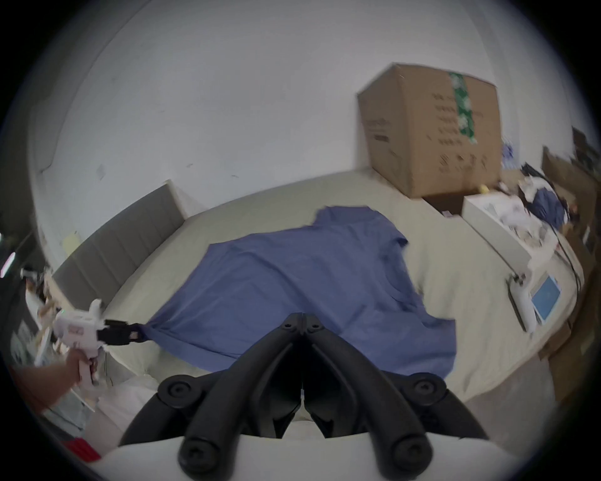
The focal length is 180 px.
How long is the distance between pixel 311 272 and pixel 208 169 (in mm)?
1186

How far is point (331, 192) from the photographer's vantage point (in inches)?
31.60

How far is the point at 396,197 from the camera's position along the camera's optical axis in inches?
23.62

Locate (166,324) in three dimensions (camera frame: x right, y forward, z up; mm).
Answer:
(-343, 339, -213)

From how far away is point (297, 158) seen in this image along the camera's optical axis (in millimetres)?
1080

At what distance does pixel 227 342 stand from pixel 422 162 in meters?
0.75

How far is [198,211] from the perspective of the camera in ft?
4.37

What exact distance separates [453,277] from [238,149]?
127.2cm

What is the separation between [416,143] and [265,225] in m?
0.63

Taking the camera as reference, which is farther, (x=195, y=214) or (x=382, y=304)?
(x=195, y=214)

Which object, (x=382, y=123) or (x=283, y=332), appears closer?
(x=283, y=332)

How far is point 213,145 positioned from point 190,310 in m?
1.13

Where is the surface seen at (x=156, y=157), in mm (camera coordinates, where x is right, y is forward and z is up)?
(-1206, 1060, 698)

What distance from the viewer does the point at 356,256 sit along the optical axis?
398mm

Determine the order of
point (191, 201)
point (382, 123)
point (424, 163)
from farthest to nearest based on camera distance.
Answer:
point (191, 201), point (382, 123), point (424, 163)

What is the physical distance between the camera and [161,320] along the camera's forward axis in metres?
0.35

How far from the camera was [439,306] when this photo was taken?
0.757 ft

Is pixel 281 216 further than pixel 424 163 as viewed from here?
Yes

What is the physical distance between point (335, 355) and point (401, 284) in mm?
283

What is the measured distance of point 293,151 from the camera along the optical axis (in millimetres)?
1053

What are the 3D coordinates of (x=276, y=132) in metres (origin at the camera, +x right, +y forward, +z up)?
(-0.148, 0.991, 0.683)

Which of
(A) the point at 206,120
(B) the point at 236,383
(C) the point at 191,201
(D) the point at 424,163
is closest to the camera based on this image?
(B) the point at 236,383

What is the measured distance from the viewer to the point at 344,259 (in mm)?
397
